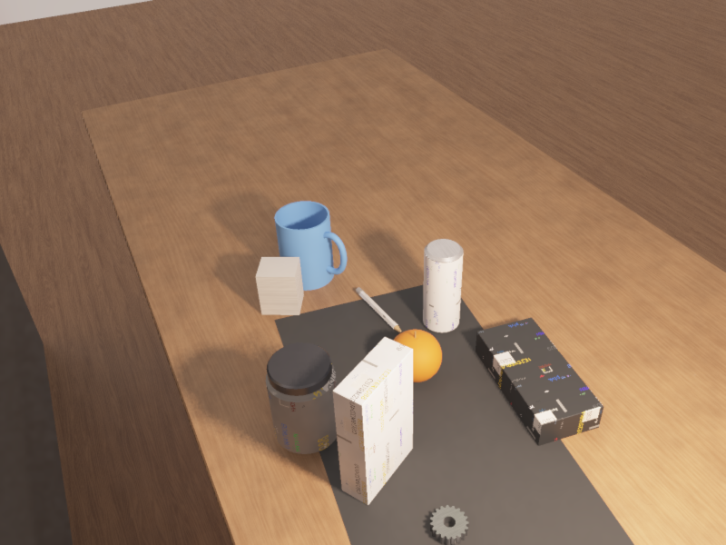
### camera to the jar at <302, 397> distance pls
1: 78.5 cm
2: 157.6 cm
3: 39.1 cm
1

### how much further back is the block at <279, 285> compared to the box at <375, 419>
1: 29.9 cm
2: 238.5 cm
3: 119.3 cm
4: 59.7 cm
1

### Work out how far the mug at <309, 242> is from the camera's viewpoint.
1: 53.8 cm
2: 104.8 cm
2

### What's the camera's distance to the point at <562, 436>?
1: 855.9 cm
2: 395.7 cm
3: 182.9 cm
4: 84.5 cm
4

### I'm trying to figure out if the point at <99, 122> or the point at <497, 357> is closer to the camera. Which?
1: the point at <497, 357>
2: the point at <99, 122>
1

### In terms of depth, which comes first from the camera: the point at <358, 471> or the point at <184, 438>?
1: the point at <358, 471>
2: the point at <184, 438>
1

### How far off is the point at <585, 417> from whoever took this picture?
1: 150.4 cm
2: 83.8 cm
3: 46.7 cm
2

